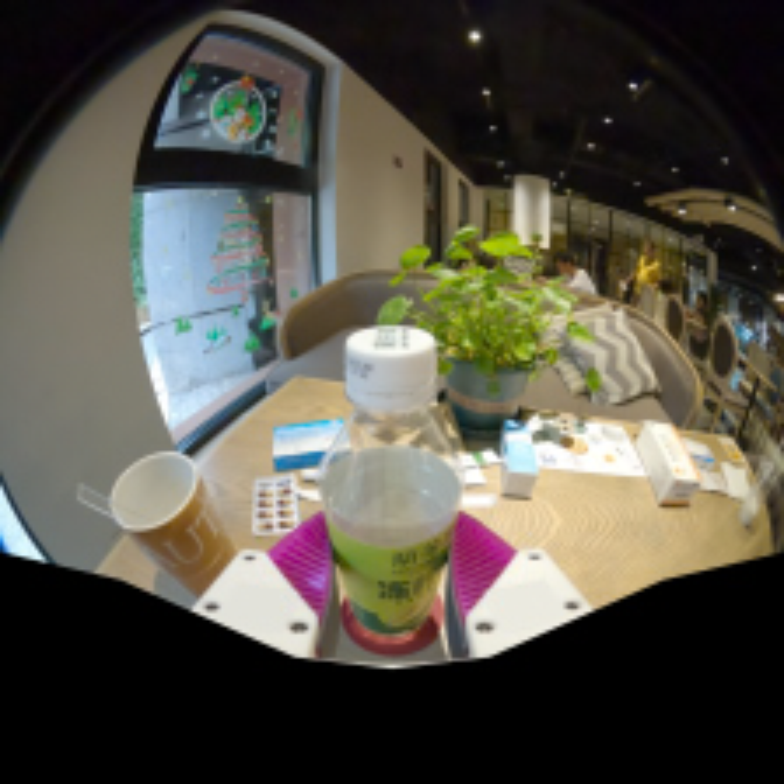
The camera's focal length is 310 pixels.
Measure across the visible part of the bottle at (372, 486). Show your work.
True size ≈ 4.6 cm
Edges: (325, 495), (459, 470)
Apparent size = √((459 − 325)² + (495 − 470)²) = 136 px
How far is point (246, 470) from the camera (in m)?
0.373
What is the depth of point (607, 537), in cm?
26.1
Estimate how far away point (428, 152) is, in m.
2.942
